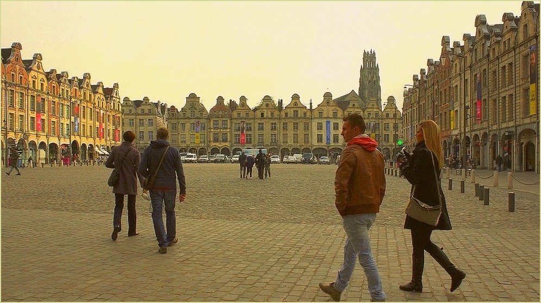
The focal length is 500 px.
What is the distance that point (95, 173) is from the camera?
121 ft

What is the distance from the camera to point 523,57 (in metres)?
37.2

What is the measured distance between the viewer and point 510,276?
19.6 ft

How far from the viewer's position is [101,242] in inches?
321

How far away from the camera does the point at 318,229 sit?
964 cm

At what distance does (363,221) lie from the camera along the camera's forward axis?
475 cm

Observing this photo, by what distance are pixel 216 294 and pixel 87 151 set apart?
79.8m

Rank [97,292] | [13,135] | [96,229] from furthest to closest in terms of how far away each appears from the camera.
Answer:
1. [13,135]
2. [96,229]
3. [97,292]

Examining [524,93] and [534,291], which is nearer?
[534,291]

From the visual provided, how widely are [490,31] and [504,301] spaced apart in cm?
4616

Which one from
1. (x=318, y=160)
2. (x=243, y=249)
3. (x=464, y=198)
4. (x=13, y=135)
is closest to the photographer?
(x=243, y=249)

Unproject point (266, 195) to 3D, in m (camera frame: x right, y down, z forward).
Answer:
(-0.14, 1.52, 17.41)

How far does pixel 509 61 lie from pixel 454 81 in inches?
617

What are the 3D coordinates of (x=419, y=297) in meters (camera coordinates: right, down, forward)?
(1.52, 1.49, 5.17)

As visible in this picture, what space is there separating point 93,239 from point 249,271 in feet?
11.6

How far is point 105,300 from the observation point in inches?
198

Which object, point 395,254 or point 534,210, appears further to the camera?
point 534,210

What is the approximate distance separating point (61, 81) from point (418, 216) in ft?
247

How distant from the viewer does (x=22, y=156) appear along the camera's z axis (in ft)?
194

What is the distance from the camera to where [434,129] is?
5254 millimetres

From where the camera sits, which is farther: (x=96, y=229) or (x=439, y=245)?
(x=96, y=229)

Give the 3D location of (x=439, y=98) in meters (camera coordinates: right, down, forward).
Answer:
(20.51, -6.47, 61.22)

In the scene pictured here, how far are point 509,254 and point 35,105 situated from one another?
67.1 metres
